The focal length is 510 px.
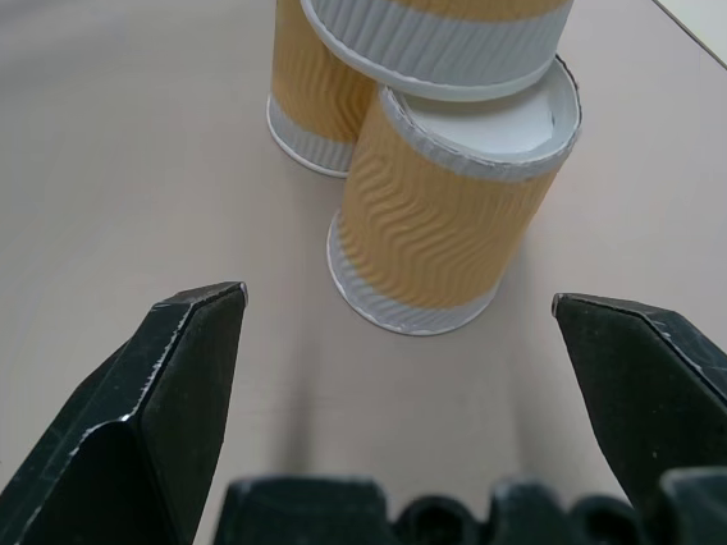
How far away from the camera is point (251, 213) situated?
208 millimetres

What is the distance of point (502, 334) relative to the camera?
19.4 cm

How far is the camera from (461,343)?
19.1 cm

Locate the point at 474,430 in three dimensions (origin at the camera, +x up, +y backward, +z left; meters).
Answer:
(-0.055, -0.176, -0.039)

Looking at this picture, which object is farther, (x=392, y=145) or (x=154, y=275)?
(x=154, y=275)

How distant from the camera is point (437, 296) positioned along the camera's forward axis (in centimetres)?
16.8

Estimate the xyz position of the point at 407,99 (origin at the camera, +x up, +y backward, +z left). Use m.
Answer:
(0.044, -0.127, -0.011)

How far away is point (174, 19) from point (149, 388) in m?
0.249

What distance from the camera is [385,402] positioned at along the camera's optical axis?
177 mm

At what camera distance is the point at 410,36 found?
11.4 cm

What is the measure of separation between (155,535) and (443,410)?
126 mm

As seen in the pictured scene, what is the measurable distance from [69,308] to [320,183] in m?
0.108

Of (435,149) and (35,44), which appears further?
(35,44)

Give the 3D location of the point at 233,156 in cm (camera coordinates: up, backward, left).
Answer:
(5.1, -22.1, 5.7)

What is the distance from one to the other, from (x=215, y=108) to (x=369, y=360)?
13.7cm

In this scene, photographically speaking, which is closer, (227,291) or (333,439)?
(227,291)

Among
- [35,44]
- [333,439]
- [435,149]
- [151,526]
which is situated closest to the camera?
[151,526]

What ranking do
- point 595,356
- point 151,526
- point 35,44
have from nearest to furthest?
point 151,526 → point 595,356 → point 35,44

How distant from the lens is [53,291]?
0.588 ft

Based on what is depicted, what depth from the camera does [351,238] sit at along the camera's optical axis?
170 mm

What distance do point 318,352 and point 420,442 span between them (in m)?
0.047

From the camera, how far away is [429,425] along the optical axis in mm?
175
